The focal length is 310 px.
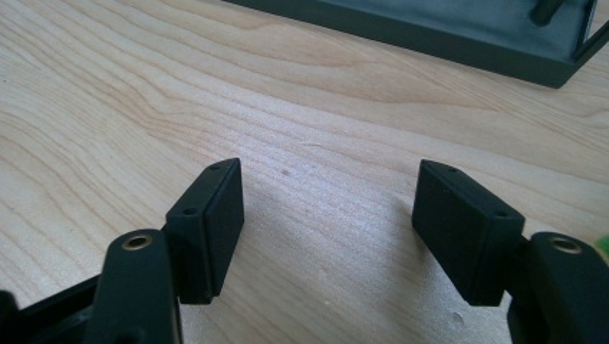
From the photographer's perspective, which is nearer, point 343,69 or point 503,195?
point 503,195

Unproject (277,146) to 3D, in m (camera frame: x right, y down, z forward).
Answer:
(-0.010, -0.010, 0.121)

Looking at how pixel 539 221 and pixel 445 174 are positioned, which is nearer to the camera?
pixel 445 174

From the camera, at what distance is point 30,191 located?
112 millimetres

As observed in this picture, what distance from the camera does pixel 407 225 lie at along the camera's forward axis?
106 millimetres

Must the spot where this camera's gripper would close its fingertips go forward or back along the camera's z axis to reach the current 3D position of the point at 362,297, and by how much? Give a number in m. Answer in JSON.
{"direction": "back", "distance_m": 0.017}

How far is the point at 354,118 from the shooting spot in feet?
0.420

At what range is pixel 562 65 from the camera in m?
0.128

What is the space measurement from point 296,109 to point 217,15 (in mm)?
76

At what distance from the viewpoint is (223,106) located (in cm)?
13.1

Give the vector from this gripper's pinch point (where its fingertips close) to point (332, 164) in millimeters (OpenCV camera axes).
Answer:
(2, -9, 5)

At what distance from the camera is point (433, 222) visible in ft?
0.272

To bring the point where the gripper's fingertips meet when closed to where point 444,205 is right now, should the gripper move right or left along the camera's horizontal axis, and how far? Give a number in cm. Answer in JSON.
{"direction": "right", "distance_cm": 2.7}

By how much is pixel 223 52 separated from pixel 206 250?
4.35 inches

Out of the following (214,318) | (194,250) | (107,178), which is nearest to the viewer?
(194,250)

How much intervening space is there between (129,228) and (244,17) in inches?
4.59

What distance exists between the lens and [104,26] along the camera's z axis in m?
0.157

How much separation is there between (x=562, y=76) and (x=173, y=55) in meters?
0.173

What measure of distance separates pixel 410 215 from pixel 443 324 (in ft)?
0.113

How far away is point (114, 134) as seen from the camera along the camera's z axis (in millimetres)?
124

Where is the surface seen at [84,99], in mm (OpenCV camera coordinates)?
(-94, -31, 133)

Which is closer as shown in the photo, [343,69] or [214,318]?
[214,318]

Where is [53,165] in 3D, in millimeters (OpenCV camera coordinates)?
(-95, -2, 117)

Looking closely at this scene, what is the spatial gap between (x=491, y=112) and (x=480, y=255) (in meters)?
0.087

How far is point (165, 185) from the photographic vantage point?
113mm

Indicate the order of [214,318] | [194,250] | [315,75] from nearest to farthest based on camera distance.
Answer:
[194,250] < [214,318] < [315,75]

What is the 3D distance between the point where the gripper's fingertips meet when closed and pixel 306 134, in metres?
0.026
